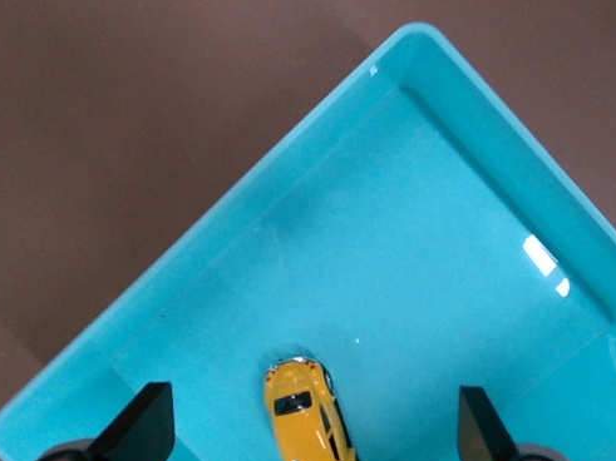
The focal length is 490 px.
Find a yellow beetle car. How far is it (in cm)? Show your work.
Position in the image: (319, 456)
Edge pixels: (278, 442), (343, 420)
Span in pixels = √((343 - 278)² + (442 - 420)²) = 69 px
Physical span ≈ 4.7 cm
Depth = focal length × physical span / span in pixels = 490 × 4.7 / 69 = 33.4 cm
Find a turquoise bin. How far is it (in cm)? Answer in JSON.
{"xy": [408, 243], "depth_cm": 33.6}
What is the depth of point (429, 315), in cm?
34.1
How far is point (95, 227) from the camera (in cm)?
34.6
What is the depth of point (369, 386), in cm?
35.1
